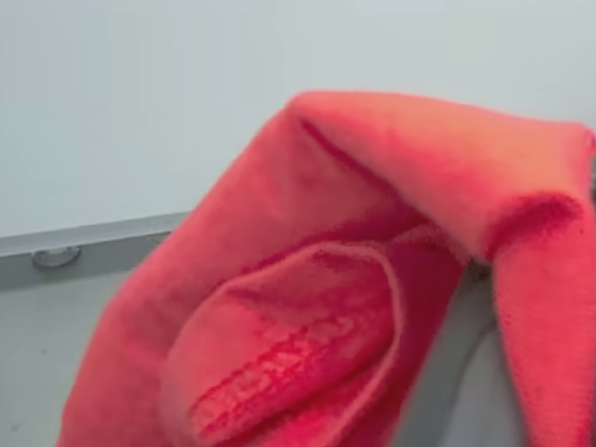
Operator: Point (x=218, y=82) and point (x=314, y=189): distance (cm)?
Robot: 51.1cm.
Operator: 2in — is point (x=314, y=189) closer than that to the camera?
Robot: No.
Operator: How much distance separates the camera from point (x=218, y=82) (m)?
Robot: 0.595m.
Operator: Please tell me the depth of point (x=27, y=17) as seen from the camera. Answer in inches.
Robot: 20.9in.
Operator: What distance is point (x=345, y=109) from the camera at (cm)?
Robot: 9.2cm.
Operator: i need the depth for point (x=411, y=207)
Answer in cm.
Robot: 9.2cm.
